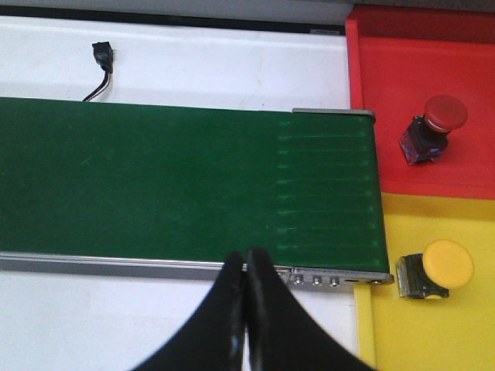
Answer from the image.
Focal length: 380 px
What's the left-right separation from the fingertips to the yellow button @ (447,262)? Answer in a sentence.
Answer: The side offset from the fingertips to the yellow button @ (447,262) works out to 15.1 centimetres to the right.
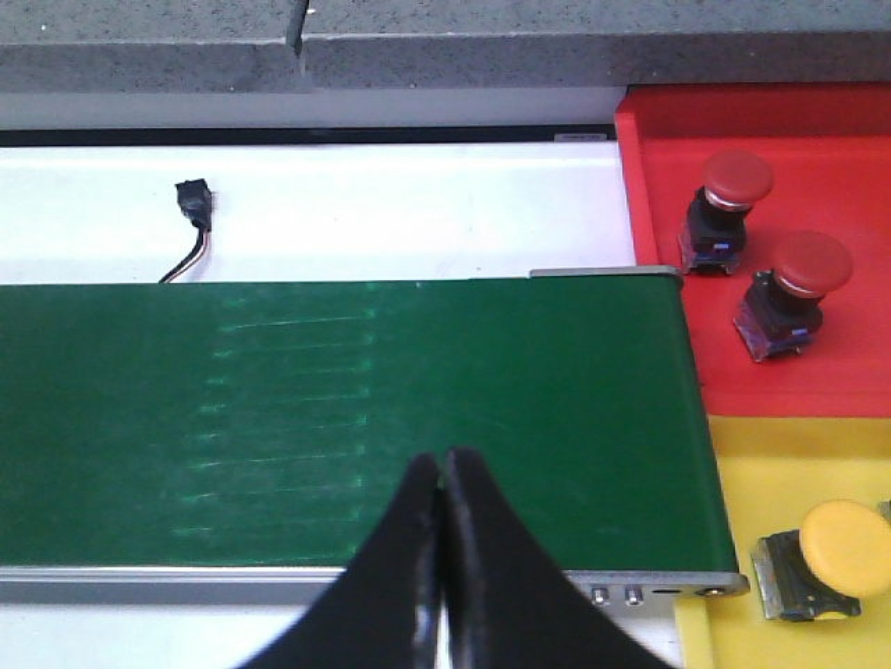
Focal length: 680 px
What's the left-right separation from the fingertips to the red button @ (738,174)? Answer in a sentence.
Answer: The side offset from the fingertips to the red button @ (738,174) works out to 15.7 centimetres to the right.
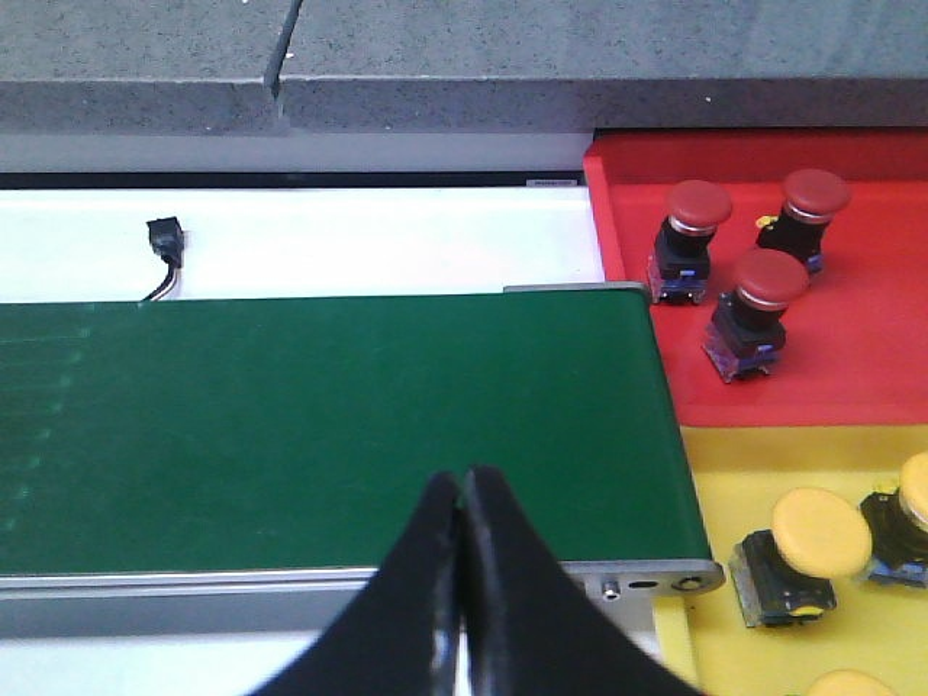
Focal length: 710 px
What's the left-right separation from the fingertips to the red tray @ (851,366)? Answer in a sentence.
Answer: The side offset from the fingertips to the red tray @ (851,366) works out to 22.8 centimetres to the right.
